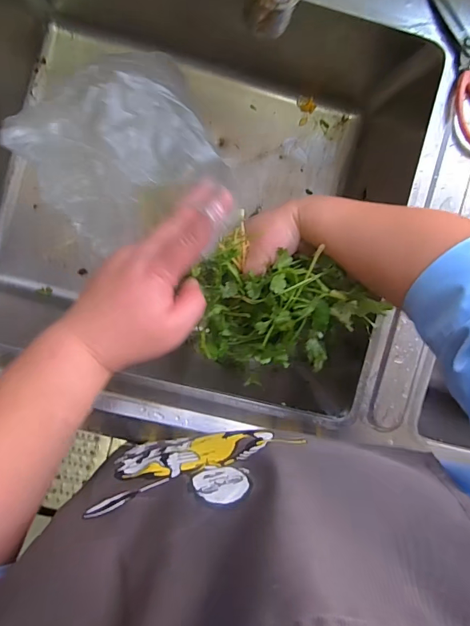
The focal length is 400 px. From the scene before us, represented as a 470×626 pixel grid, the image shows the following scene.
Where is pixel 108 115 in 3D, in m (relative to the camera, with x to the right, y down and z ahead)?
(-0.102, -0.160, 0.295)

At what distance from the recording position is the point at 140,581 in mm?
194

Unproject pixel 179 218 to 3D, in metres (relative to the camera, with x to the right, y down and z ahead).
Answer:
(-0.043, -0.073, 0.290)

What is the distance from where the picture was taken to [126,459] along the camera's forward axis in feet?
1.081

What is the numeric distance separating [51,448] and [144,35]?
0.567 metres

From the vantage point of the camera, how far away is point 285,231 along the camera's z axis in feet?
1.263

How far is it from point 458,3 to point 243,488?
48.1 cm

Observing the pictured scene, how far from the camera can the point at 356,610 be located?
0.531 ft

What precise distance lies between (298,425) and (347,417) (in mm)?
52

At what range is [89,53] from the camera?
1.775ft

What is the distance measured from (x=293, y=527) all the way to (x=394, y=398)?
294 mm

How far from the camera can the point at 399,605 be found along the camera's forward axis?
0.170 m

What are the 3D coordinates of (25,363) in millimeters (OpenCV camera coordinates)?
(-140, 31, 268)

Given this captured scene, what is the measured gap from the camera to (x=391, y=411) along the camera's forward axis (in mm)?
449

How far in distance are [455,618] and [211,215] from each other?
220 mm

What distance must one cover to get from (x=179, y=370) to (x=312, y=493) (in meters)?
0.411

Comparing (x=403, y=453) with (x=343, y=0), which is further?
(x=343, y=0)

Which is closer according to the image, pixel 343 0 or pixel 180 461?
pixel 180 461

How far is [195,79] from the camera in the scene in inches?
21.76

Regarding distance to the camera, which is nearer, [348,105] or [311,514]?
[311,514]

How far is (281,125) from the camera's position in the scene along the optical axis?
584 millimetres

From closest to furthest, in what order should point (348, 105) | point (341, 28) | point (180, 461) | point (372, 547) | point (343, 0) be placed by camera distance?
point (372, 547) → point (180, 461) → point (343, 0) → point (341, 28) → point (348, 105)

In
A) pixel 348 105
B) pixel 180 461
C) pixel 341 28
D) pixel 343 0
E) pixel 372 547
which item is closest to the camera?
pixel 372 547
